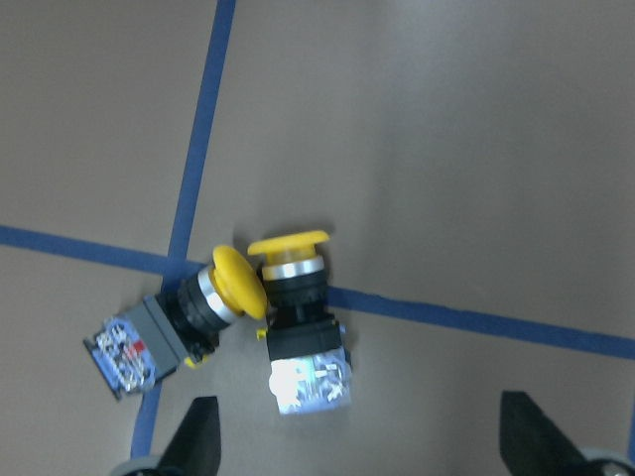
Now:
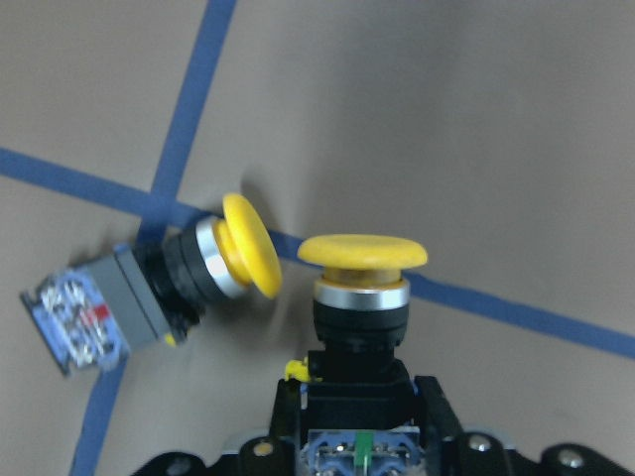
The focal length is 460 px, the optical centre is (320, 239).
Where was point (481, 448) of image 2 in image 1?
on the gripper
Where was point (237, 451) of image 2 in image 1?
on the gripper
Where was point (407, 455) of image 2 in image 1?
on the gripper
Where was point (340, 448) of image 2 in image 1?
on the gripper
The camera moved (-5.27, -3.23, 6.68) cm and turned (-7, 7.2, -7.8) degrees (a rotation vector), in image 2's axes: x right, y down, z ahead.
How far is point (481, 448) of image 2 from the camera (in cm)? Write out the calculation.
In image 1: it moves with the camera, so can't triangulate
Depth by eye ≈ 10.6 cm
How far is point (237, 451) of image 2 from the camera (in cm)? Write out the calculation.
In image 1: it moves with the camera, so can't triangulate
Depth by eye ≈ 10.9 cm
